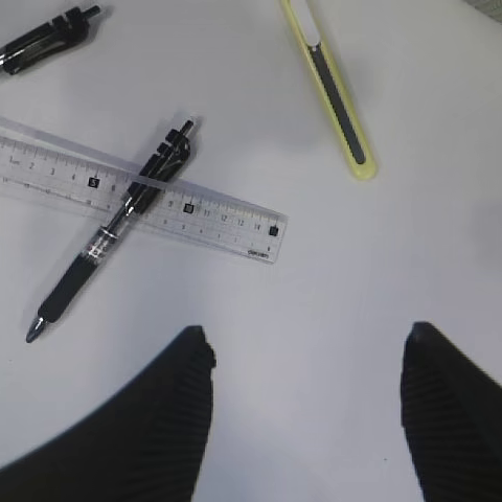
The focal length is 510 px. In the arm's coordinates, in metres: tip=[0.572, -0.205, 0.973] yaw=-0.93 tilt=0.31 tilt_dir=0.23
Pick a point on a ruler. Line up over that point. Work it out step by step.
Ruler: pixel (214, 220)
Going straight down, the gripper lands at: (259, 232)
Gap right in the picture ≈ -0.025 m
Gap up in the picture ≈ 0.007 m
Picture right, in the arm's axes = (cos(yaw), sin(yaw)) = (cos(-0.93), sin(-0.93)) = (0.598, -0.802)
Picture up, in the arm's axes = (-sin(yaw), cos(yaw)) = (0.802, 0.598)
Move = gap right × picture right + gap up × picture up = -0.025 × (0.598, -0.802) + 0.007 × (0.802, 0.598) = (-0.009, 0.024) m
New position = tip + move = (0.572, -0.205) + (-0.009, 0.024) = (0.563, -0.181) m
Distance to move = √((-0.009)² + 0.024²) = 0.026 m
Lined up before the move (within 0.02 m)? 0.026 ≥ 0.02, so no
